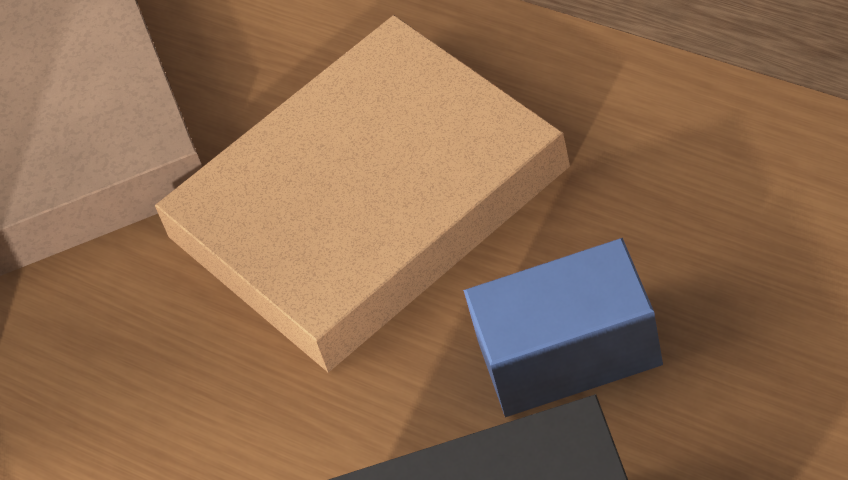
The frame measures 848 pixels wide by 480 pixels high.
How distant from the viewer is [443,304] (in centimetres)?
114.2

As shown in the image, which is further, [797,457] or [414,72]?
[414,72]

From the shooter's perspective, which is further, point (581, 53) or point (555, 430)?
point (581, 53)

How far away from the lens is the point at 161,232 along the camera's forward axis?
1205mm

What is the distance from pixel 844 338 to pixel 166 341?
345 mm

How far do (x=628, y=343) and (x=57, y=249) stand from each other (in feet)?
1.07

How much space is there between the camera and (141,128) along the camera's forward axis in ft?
3.96

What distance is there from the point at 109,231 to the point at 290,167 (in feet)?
0.36

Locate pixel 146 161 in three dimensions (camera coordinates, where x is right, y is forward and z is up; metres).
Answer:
(-0.147, 1.191, 0.042)

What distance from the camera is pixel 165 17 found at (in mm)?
1304

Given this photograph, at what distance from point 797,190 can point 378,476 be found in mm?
288

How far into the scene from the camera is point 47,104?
1230mm

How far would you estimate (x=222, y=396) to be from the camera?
1132 millimetres

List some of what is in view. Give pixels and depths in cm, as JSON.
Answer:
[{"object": "block", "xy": [564, 327], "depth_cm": 106.1}]

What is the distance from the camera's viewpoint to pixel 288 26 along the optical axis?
128.2cm

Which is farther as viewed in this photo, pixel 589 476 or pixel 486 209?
pixel 486 209

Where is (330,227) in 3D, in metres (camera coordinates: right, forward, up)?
(-0.048, 1.148, 0.006)

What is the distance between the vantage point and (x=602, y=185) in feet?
3.84
